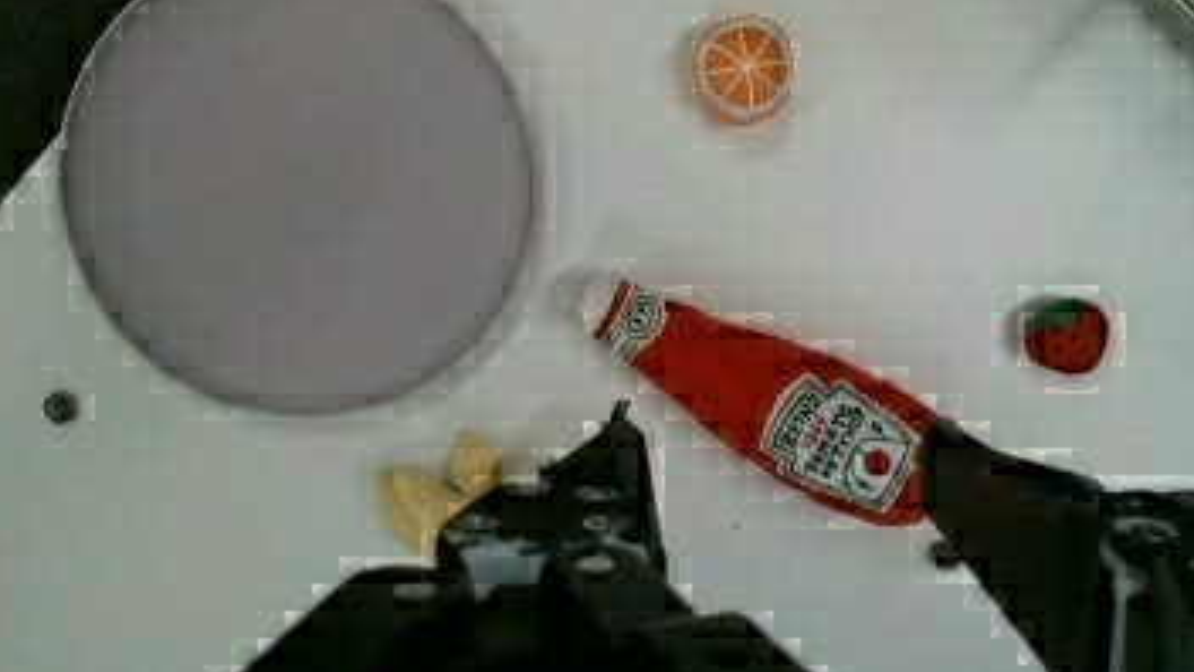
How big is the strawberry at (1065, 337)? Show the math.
Real size ≈ 4.2 cm
Opposite edges: (1026, 337), (1107, 337)
Size in the image = 1107 - 1026 = 81 px
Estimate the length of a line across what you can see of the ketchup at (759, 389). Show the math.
Real size ≈ 5.8 cm
Opposite edges: (733, 447), (782, 342)
Size in the image = sqrt((782 - 733)^2 + (447 - 342)^2) = 116 px
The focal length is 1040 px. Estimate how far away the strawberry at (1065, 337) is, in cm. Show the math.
Depth = focal length * real size / size in the image = 1040 * 4.2 / 81 = 53.9 cm
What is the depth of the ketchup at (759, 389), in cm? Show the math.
Depth = focal length * real size / size in the image = 1040 * 5.8 / 116 = 52.0 cm
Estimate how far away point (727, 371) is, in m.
0.525
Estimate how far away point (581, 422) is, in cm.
55.6
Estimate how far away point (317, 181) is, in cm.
52.4
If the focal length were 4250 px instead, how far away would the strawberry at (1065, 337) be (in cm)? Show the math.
Depth = focal length * real size / size in the image = 4250 * 4.2 / 81 = 220.4 cm
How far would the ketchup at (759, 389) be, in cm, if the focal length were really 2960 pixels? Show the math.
Depth = focal length * real size / size in the image = 2960 * 5.8 / 116 = 148.0 cm
